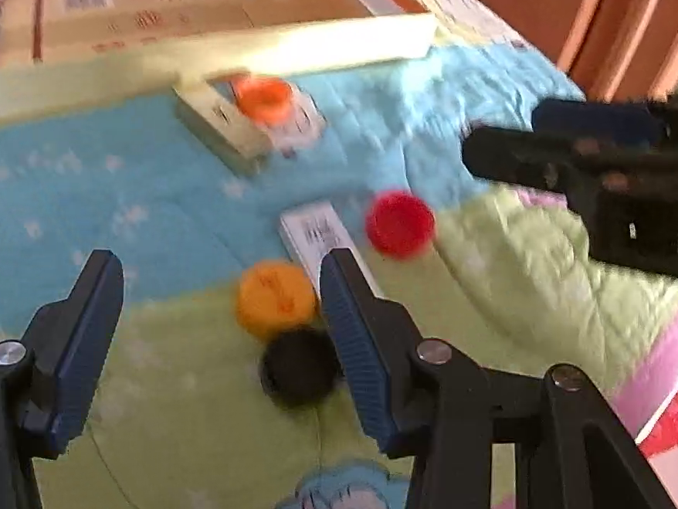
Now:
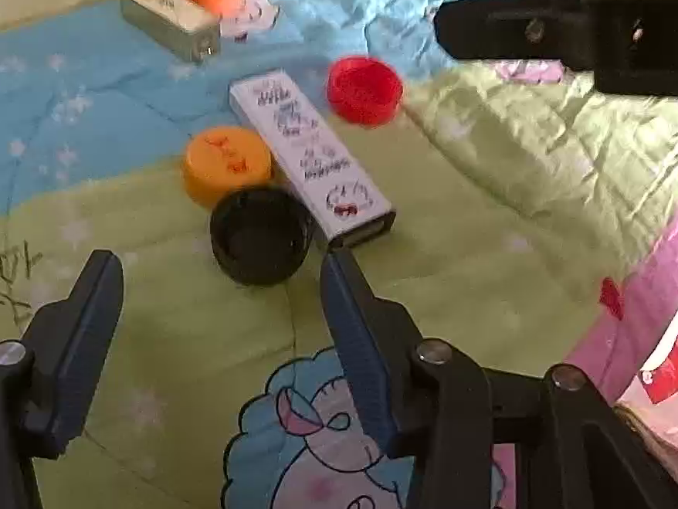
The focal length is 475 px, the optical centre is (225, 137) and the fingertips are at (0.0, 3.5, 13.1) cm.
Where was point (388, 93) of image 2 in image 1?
[421, 228]
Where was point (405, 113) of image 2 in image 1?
[434, 246]
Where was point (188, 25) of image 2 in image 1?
[243, 146]
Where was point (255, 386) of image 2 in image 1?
[287, 492]
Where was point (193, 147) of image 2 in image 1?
[247, 285]
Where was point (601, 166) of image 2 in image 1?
[600, 295]
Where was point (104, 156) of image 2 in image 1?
[163, 277]
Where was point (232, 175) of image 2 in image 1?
[281, 315]
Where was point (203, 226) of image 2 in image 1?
[252, 354]
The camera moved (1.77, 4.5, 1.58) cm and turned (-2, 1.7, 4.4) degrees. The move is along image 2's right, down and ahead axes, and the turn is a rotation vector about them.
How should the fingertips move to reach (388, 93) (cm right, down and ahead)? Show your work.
Same point in image 1: (421, 228)
Lens distortion: too large to triangulate
Depth by eye ≈ 18.2 cm
Right of the camera ≈ 6.6 cm
Down from the camera ≈ -1.8 cm
From the fingertips = (right, down, depth) - fingertips = (6.6, -1.8, 18.2) - (0.0, 3.5, 13.1) = (6.6, -5.3, 5.1) cm
If I closed now, would that point be between the fingertips? no
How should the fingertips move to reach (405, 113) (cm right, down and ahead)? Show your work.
Same point in image 1: (434, 246)
Lens distortion: too large to triangulate
Depth by eye ≈ 18.8 cm
Right of the camera ≈ 7.5 cm
Down from the camera ≈ -1.0 cm
From the fingertips = (right, down, depth) - fingertips = (7.5, -1.0, 18.8) - (0.0, 3.5, 13.1) = (7.5, -4.5, 5.7) cm
If I closed now, would that point be between the fingertips? no
